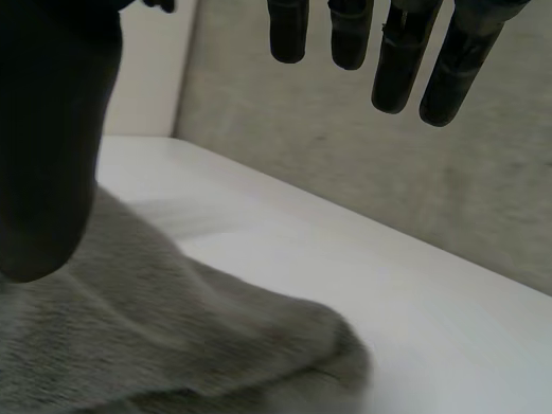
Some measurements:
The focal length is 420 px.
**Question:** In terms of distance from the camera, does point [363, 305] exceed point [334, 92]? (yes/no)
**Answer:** No

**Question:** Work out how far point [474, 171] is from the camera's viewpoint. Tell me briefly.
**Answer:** Roughly 613 millimetres from the viewpoint.

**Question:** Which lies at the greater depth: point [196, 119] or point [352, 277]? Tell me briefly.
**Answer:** Point [196, 119] is the farther one.

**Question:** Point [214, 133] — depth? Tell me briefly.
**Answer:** Looks like 883 millimetres.

